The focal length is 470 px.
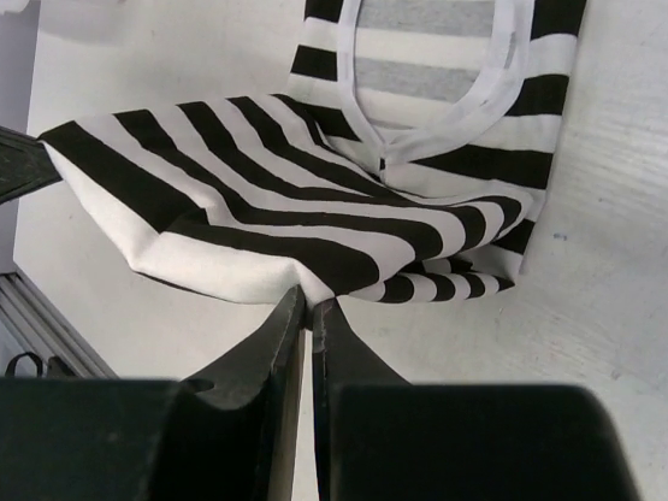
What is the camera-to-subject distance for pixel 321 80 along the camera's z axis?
34.4 centimetres

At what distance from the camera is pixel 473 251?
0.276 meters

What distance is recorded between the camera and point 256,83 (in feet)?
1.262

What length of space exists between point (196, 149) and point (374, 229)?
12.6 cm

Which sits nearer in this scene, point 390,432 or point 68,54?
point 390,432

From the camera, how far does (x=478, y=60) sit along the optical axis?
0.912ft

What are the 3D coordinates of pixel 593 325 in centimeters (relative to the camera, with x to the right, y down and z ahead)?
(14.0, 4.0, 25.2)

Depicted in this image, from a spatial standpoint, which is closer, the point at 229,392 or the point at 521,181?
the point at 229,392

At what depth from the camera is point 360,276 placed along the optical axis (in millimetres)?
154

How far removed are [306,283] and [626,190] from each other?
0.190m

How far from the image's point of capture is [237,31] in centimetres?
39.4

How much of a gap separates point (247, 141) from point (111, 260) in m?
0.337

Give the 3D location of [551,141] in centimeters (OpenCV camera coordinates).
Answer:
(12.0, -6.0, 25.8)

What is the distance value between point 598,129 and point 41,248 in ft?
2.247

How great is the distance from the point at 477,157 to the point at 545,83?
0.174ft

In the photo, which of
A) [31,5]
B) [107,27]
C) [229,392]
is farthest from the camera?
[31,5]

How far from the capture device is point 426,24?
0.295 meters

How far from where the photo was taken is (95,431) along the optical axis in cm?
3.1

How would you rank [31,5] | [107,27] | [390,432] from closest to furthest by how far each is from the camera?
[390,432]
[107,27]
[31,5]

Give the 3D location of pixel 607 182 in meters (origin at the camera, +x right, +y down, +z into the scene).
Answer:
(0.142, -0.035, 0.244)

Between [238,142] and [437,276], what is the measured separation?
0.459 feet

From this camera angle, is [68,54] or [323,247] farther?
[68,54]

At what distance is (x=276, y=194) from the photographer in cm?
23.7
